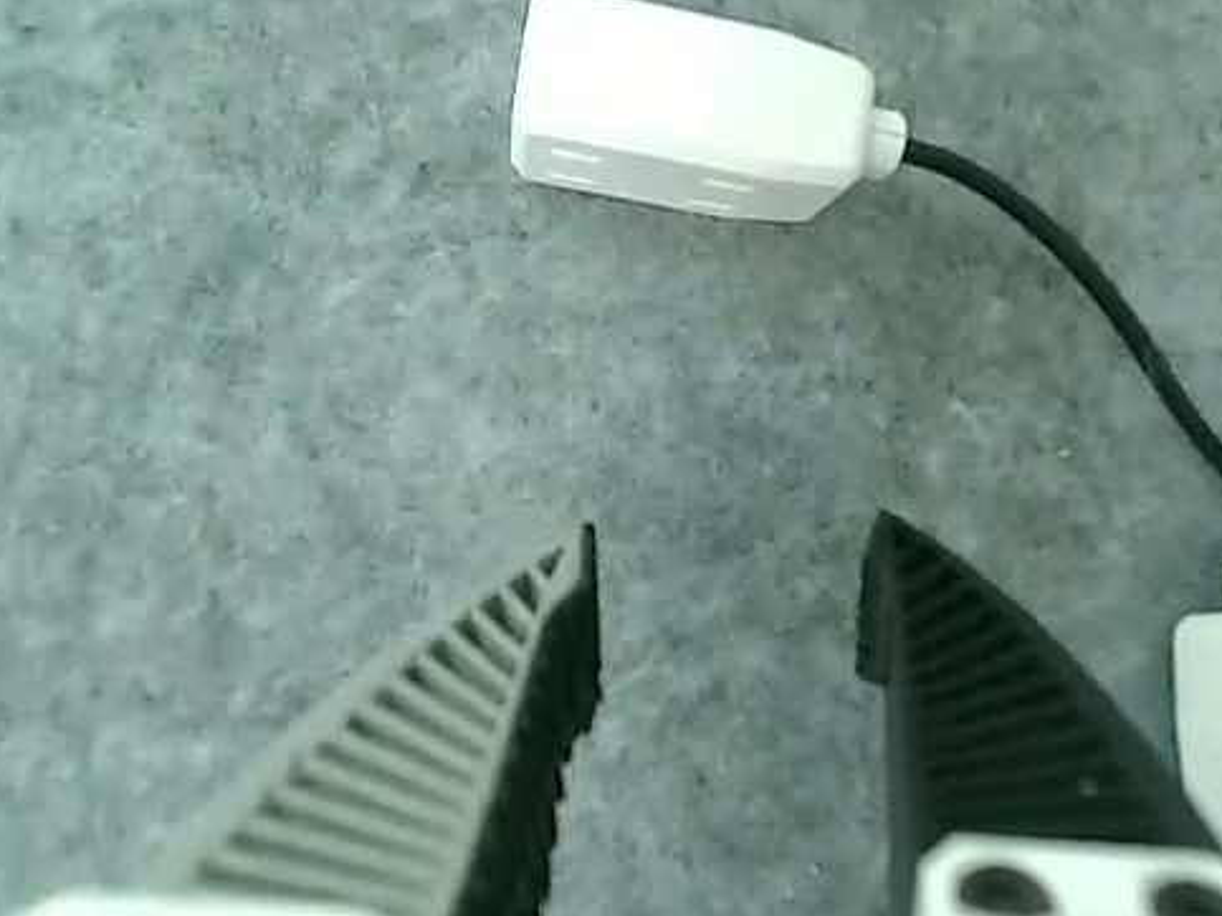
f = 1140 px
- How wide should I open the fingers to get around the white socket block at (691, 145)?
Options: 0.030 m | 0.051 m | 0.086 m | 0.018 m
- 0.030 m
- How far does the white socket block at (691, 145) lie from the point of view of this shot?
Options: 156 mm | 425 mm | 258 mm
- 156 mm
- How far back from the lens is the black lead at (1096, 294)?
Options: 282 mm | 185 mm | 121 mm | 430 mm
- 185 mm
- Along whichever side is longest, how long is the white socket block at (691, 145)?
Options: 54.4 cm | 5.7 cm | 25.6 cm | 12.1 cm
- 5.7 cm
